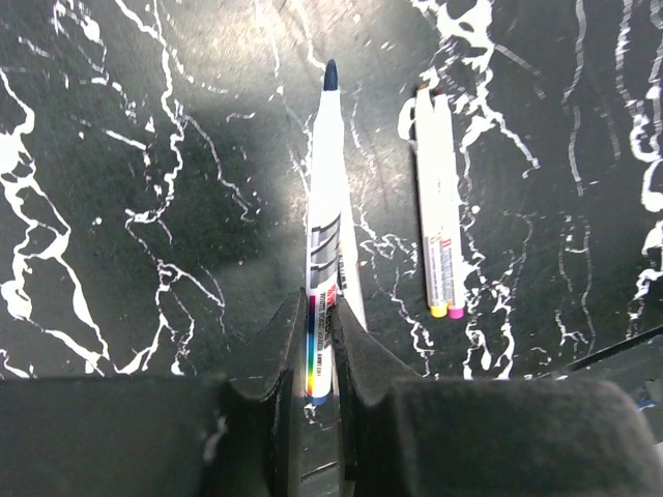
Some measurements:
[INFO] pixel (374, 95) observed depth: 199 millimetres.
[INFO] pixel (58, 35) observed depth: 164 millimetres.
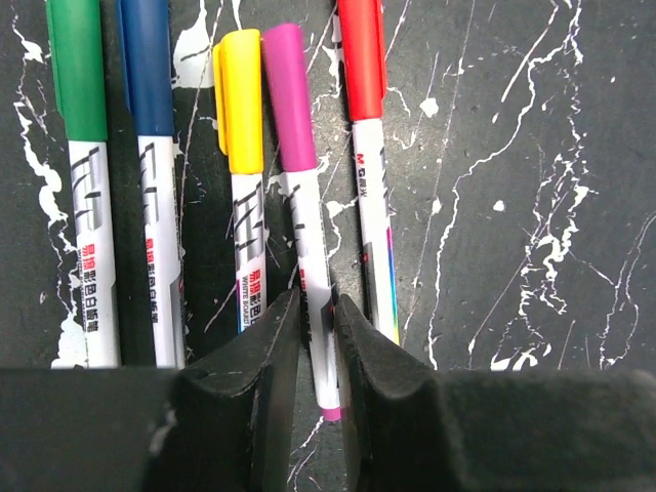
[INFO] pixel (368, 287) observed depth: 151 millimetres.
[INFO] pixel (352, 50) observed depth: 123 millimetres.
